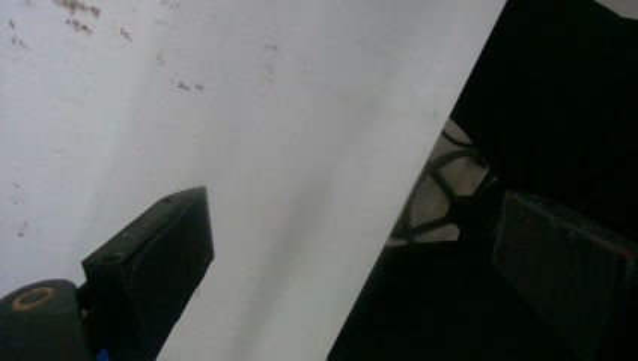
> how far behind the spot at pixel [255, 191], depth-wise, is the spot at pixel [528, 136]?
Approximately 14 centimeters.
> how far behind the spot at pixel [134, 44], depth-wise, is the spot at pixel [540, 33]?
Approximately 12 centimeters.
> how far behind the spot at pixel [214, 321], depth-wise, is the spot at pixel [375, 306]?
Approximately 14 centimeters.
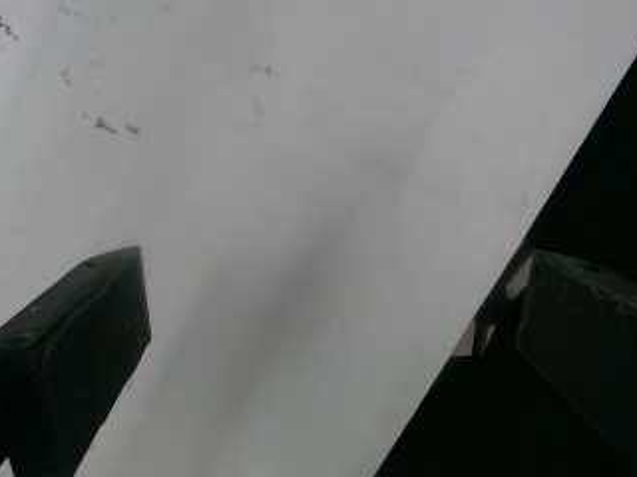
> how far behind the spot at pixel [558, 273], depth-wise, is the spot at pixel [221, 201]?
Approximately 9 centimeters.
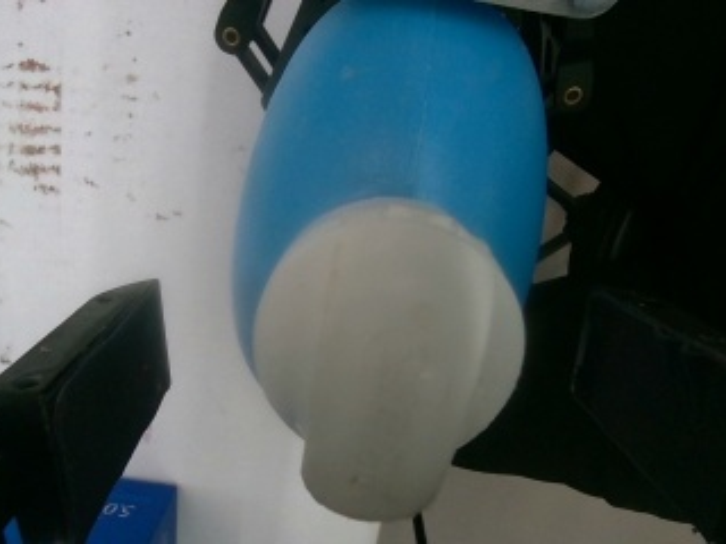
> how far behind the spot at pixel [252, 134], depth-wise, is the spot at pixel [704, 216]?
Approximately 12 centimeters.
